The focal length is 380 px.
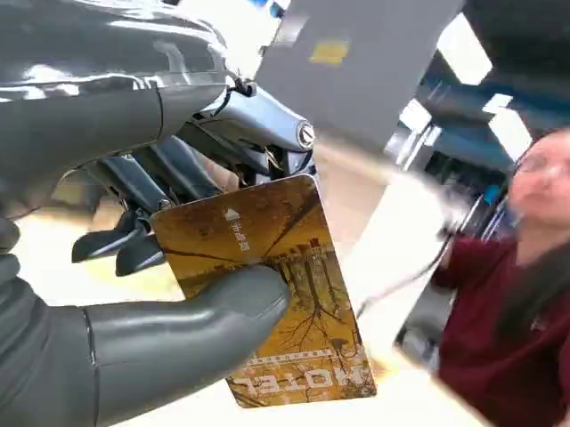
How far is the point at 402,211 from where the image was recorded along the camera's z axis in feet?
1.593

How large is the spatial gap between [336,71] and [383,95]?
4.36 inches

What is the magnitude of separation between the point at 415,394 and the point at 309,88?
0.477m

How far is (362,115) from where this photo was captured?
1.713ft

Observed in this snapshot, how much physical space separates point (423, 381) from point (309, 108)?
0.447 metres

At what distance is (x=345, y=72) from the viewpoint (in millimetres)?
572

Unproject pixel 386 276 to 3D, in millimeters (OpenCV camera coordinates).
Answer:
(140, 86, 523)

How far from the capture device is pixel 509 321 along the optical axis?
2.207 feet

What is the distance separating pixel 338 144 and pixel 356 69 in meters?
0.119

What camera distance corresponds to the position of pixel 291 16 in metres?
0.710

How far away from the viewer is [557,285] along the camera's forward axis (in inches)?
25.10

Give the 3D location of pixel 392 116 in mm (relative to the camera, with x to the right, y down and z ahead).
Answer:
(137, -124, 489)

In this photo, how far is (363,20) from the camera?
0.576 metres

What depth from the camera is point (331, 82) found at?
23.00 inches

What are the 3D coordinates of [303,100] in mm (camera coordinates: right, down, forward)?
(29, -182, 617)

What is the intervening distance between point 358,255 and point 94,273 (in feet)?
0.999

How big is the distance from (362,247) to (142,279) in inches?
10.56

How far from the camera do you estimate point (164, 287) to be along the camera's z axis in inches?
17.96
